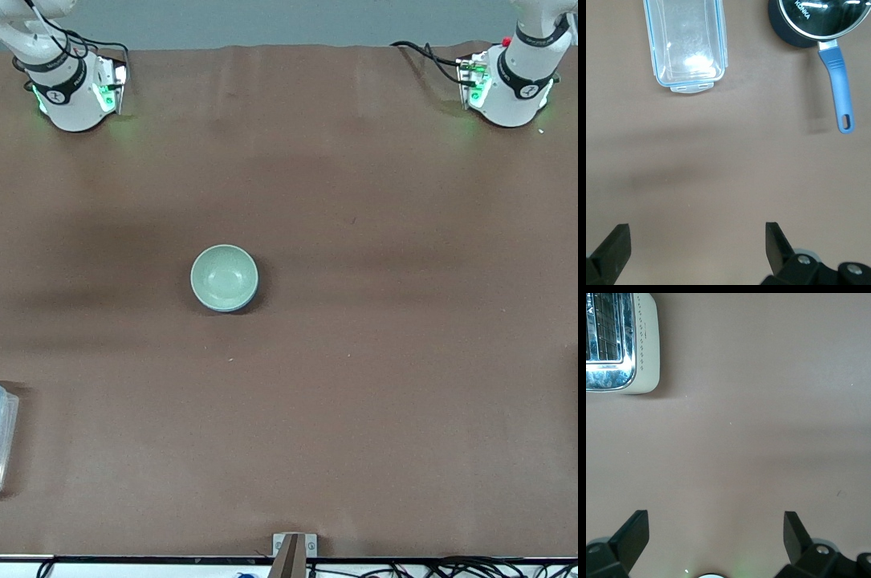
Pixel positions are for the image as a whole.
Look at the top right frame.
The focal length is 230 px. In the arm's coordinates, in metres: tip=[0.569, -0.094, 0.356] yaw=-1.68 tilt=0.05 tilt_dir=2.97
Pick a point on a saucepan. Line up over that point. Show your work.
Saucepan: pixel (822, 21)
Going straight down, the gripper lands at: (707, 144)
Error right in the image ~ 0.210 m
Error up in the image ~ 0.235 m
Image right, in the arm's axes = (cos(yaw), sin(yaw)) = (cos(-1.68), sin(-1.68)) = (-0.109, -0.994)
Image up, in the arm's axes = (-sin(yaw), cos(yaw)) = (0.994, -0.109)
Move = error right * image right + error up * image up = 0.210 * (-0.109, -0.994) + 0.235 * (0.994, -0.109) = (0.211, -0.234) m
New position = tip + move = (0.569, -0.094) + (0.211, -0.234) = (0.780, -0.328) m
Distance to move = sqrt(0.211**2 + (-0.234)**2) = 0.315 m
Lined up already (within 0.02 m)? 0.315 >= 0.02, so no
